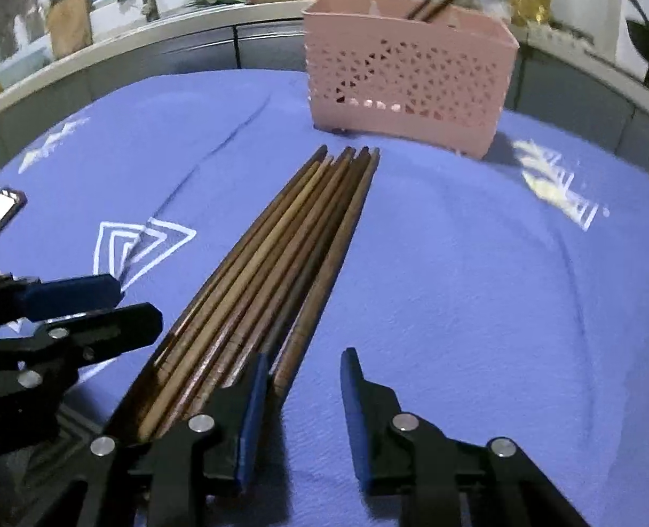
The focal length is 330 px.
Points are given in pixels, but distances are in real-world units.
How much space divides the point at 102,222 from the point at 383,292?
0.641 ft

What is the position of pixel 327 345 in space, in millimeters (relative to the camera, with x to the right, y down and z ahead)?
(2, 35, 138)

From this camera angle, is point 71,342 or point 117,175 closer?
point 71,342

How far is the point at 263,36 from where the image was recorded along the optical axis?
585mm

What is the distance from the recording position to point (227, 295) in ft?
0.491

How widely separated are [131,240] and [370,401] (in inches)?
6.84

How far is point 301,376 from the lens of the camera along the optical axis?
12.9cm

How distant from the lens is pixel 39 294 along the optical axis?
0.350 ft

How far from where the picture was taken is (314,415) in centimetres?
11.9

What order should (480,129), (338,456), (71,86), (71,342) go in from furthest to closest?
(71,86), (480,129), (338,456), (71,342)

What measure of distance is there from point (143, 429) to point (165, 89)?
48.1 cm

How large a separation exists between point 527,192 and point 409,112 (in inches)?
4.35

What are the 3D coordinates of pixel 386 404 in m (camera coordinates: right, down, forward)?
(0.018, 0.040, 0.088)

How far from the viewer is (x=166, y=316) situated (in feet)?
0.484

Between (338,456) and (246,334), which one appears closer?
(338,456)

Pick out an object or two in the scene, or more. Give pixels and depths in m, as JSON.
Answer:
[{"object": "pink perforated basket", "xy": [406, 73], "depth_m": 0.210}]

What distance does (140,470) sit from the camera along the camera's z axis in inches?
2.26

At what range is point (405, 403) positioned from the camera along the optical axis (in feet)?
0.395
